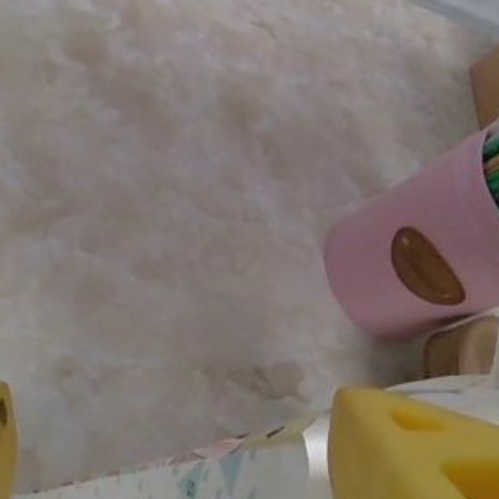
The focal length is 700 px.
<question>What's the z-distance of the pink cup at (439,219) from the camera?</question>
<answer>Close to 42.4 cm.</answer>
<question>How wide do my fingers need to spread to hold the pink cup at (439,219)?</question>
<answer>I'd say 9.5 cm.</answer>
